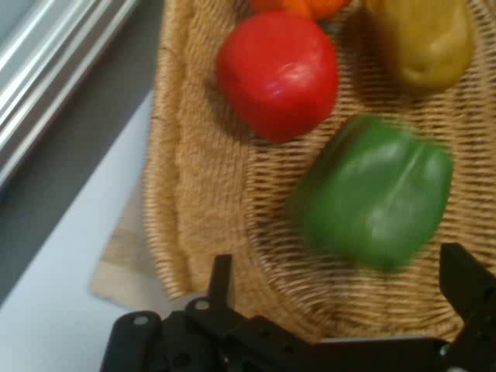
Question: If the gripper were directly over the green bell pepper located at x=373, y=191 but should be over the red pepper located at x=278, y=71, which way should it shift to correct the error, right or left?
Answer: left

Question: Turn the image upside down: which of the green bell pepper located at x=373, y=191 or the brownish-yellow potato located at x=424, y=43 would now appear higher?
Answer: the green bell pepper

Question: If the red pepper located at x=278, y=71 were pushed straight away from the brownish-yellow potato located at x=424, y=43, which way would it move from the camera's view, left or right?
Answer: left

